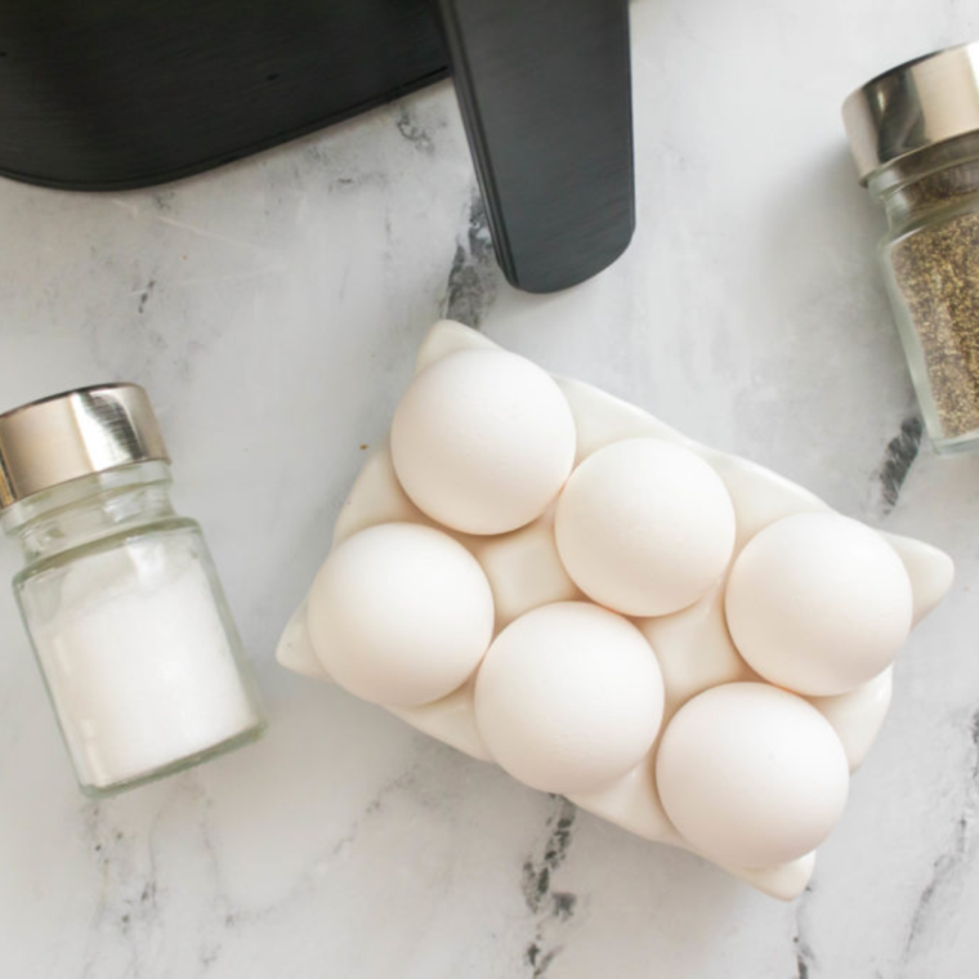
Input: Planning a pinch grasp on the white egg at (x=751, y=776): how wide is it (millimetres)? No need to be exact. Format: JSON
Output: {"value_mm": 44}
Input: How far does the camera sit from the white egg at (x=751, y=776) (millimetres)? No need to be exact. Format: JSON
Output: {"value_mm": 354}
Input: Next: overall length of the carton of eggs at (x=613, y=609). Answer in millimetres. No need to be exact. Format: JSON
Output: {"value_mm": 131}
